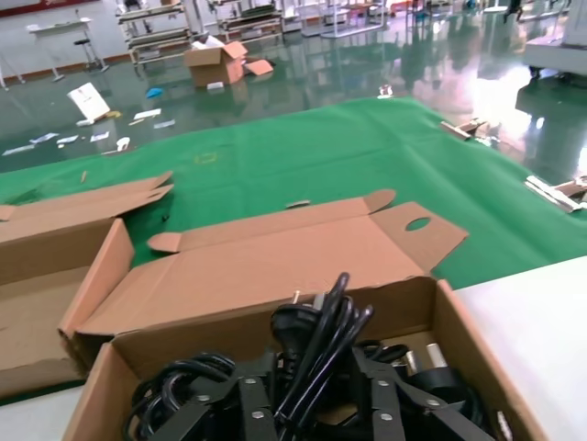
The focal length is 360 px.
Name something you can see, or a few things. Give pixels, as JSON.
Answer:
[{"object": "power cord", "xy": [321, 332]}]

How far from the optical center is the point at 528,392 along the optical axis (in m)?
0.232

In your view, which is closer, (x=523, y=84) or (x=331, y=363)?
(x=331, y=363)

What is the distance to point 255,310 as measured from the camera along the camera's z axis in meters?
0.268

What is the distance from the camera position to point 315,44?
513.4cm

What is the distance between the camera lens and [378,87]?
333.2 cm

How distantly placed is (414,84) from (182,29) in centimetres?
391.7

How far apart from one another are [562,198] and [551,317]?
7.38 inches

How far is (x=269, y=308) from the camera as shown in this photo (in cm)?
26.9

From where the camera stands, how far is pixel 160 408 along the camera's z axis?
0.215 meters

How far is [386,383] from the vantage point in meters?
0.123

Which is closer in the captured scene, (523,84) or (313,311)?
(313,311)

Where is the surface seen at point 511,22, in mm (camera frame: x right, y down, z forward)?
(2748, -2548, 4521)

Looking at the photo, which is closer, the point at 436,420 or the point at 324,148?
the point at 436,420

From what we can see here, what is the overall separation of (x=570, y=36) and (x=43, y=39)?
6647 millimetres

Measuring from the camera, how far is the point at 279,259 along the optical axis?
0.351 meters

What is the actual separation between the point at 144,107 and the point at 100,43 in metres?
2.909

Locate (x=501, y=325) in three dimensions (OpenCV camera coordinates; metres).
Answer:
(0.160, 0.080, 0.277)
